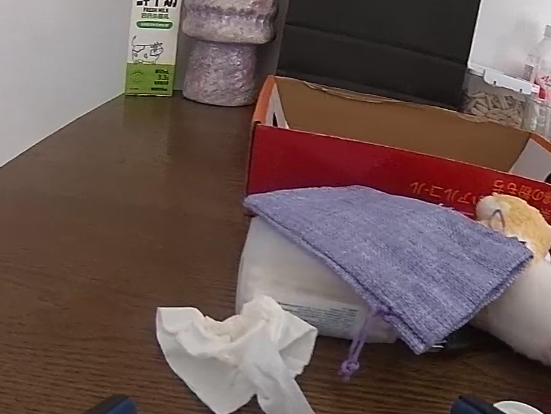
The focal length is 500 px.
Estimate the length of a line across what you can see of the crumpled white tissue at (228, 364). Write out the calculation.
Actual span ≈ 6.2 cm
Edges: (170, 366), (308, 363)
Span in the image = √((308 − 170)² + (366 − 363)²) = 138 px
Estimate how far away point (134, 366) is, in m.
0.218
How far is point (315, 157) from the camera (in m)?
0.341
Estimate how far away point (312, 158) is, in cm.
34.2
